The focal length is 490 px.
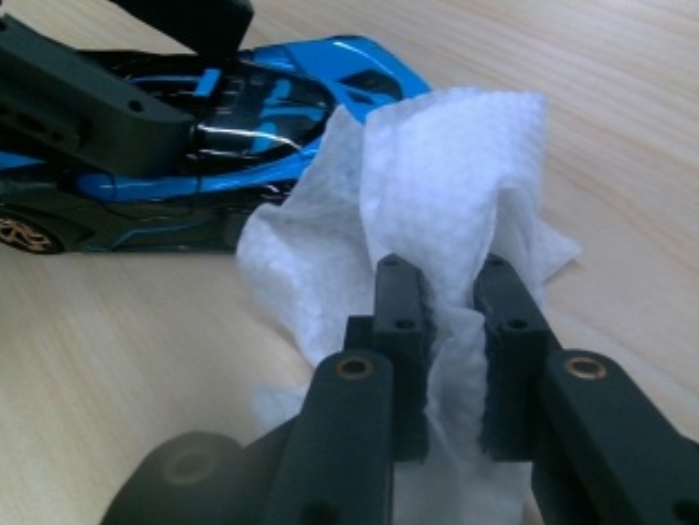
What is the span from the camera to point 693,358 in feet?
0.326

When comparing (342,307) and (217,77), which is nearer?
(342,307)

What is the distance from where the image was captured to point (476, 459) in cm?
7.6

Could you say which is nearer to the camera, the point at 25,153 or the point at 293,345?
the point at 293,345

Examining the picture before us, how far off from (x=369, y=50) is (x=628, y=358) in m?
0.109

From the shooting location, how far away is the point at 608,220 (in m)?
0.123

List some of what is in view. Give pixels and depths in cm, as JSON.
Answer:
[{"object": "crumpled white wipe", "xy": [449, 161], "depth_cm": 8.1}]

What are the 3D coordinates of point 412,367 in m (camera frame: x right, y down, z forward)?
(0.009, 0.015, 0.071)

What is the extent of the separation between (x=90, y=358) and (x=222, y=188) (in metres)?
0.056

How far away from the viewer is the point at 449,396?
0.075 m

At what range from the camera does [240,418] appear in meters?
0.110

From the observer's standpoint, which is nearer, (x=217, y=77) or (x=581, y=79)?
(x=217, y=77)

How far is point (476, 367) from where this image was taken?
0.238 ft

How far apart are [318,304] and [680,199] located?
0.329 feet

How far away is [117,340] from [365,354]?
91 millimetres

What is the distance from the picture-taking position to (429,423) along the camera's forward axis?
0.075m

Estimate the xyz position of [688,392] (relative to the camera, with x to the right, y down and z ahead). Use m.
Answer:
(0.072, 0.028, 0.096)

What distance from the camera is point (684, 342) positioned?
0.333ft
